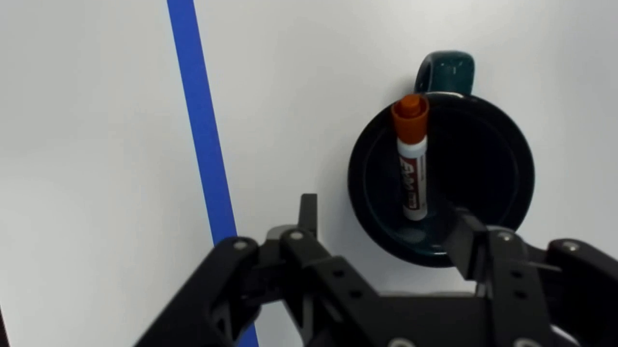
the handle located at (452, 72) vs the point at (201, 231) farther	The point at (201, 231)
nearer the camera, the barrel located at (414, 183) or the point at (161, 204)	The barrel located at (414, 183)
depth of the point at (256, 157)	31 centimeters
the point at (496, 115) vs the point at (310, 151) nearer	The point at (496, 115)
the marker located at (413, 161) depth value	21 centimeters
the point at (66, 260) depth	34 centimeters
